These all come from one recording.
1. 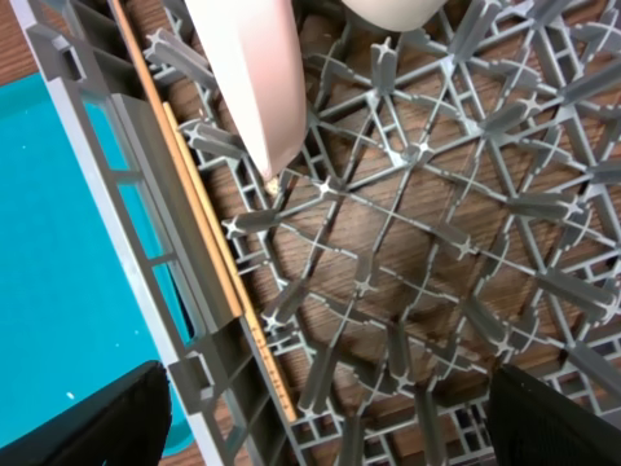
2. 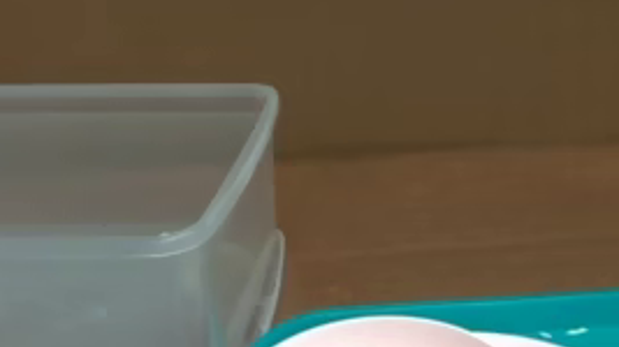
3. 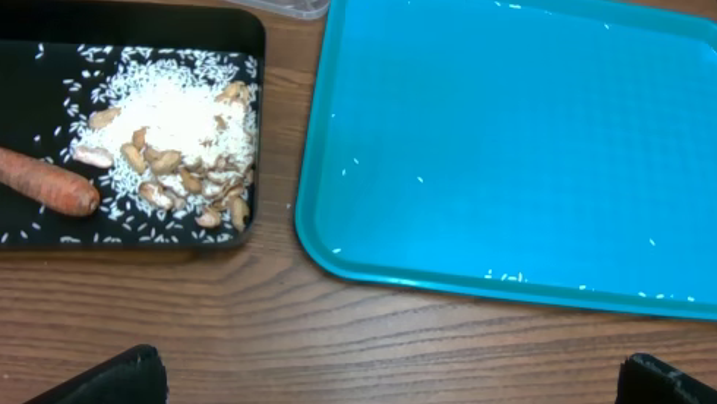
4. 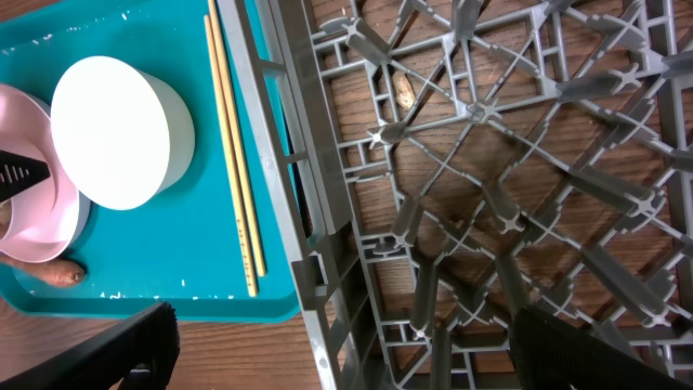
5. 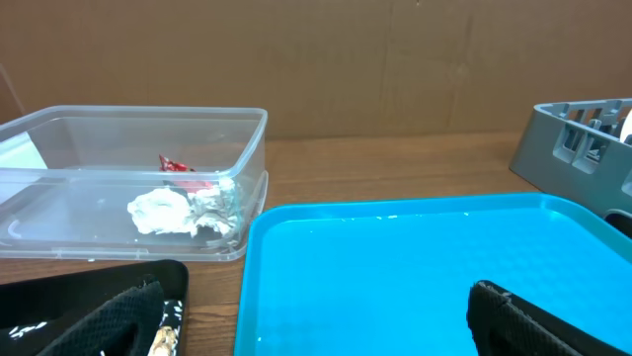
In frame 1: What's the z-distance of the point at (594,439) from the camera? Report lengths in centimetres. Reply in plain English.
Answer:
About 5.9 cm from the camera.
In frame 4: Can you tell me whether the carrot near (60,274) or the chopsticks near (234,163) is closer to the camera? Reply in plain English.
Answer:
The closer one is the chopsticks.
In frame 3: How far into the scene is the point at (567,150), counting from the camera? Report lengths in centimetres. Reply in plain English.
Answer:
It's roughly 39.5 cm from the lens.
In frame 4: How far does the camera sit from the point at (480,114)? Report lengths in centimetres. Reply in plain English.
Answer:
22.7 cm, roughly.
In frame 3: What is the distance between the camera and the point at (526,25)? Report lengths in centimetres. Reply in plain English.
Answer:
The camera is 43.9 cm from the point at (526,25).
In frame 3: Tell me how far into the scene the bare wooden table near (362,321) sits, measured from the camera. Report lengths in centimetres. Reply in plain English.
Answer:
It's 33.5 cm away.
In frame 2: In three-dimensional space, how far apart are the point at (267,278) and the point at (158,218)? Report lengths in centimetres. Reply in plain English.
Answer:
It's about 10.5 cm.
